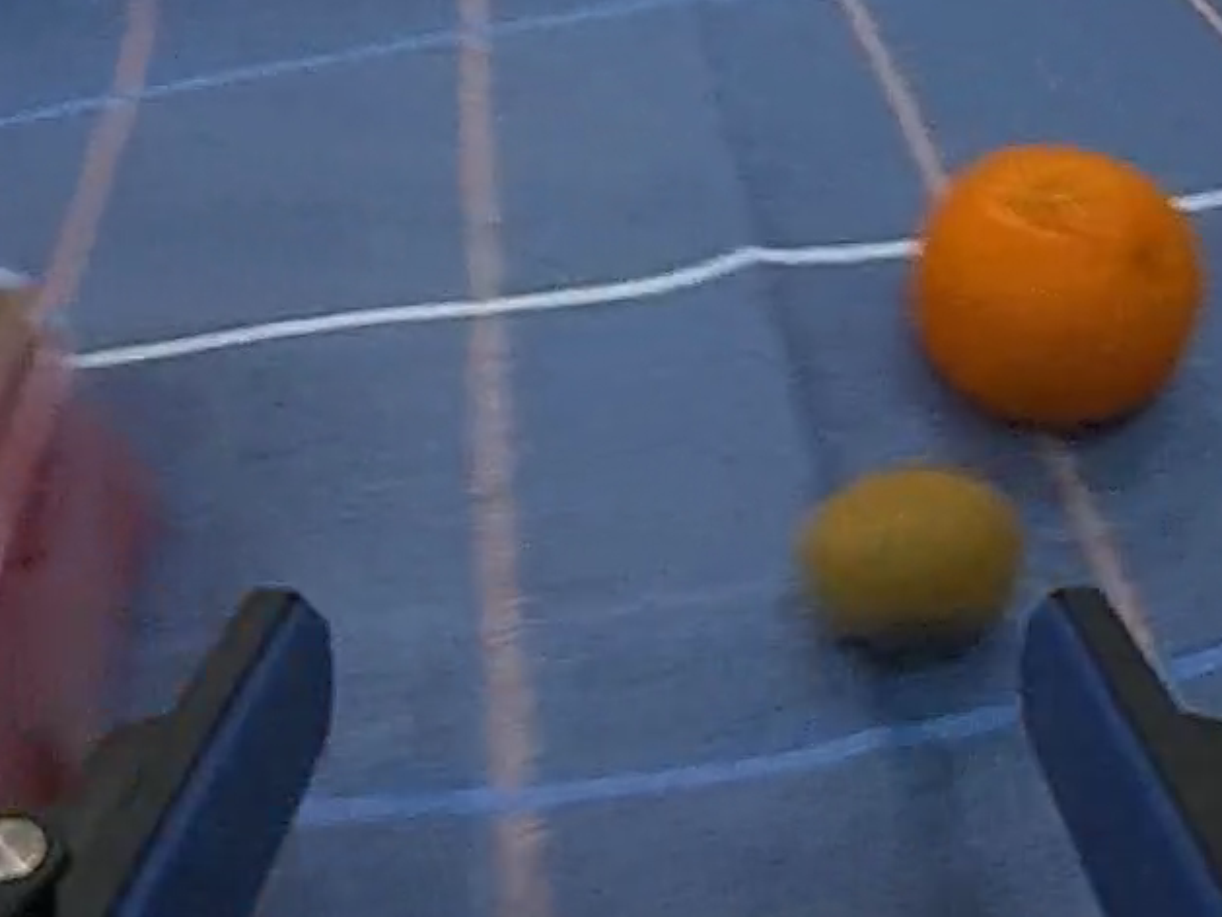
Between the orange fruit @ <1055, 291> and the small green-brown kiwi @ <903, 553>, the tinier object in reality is the small green-brown kiwi.
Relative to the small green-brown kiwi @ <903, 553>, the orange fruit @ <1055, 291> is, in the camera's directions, 2.6 centimeters to the right, 3.4 centimeters up and 1.9 centimeters forward.
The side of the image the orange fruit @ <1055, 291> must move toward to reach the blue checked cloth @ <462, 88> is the left.
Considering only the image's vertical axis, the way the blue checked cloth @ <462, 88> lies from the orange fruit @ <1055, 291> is up.
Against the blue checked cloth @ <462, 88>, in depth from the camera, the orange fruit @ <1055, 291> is closer.
